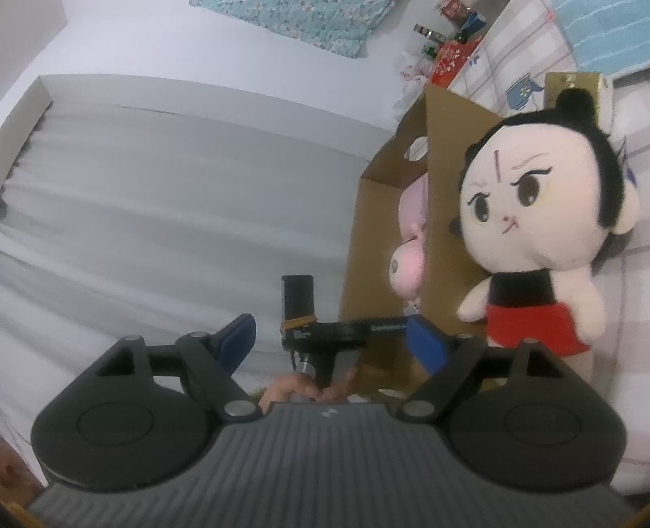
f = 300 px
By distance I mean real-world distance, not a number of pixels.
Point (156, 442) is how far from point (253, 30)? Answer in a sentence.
The straight-line distance between point (253, 30) and point (156, 442) is 2.07m.
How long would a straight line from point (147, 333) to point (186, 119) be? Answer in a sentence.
The vector from point (147, 333) to point (186, 119) has a length of 1.16m.
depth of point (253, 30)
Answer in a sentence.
Measured from the camera, point (253, 30) is 1.48m away.
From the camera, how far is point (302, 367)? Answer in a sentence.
Judging by eye, point (302, 367) is 0.31m from the camera.
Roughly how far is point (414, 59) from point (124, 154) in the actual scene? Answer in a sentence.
Point (414, 59) and point (124, 154) sit about 1.66m from each other.
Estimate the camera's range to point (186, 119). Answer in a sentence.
The estimated depth of point (186, 119) from the camera is 1.47m.
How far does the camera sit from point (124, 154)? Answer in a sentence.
Seen from the camera, point (124, 154) lies at a depth of 1.31m.
